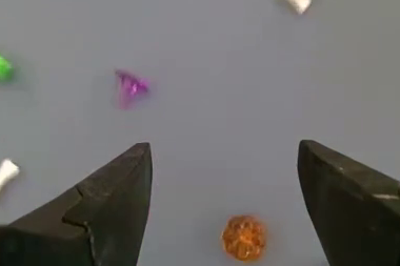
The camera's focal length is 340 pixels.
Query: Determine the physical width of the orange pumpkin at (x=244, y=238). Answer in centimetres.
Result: Approximately 2.3 centimetres.
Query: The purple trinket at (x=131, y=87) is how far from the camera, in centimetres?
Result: I'd say 21.2 centimetres.
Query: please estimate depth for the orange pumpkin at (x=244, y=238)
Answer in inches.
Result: The depth is 7.0 inches.
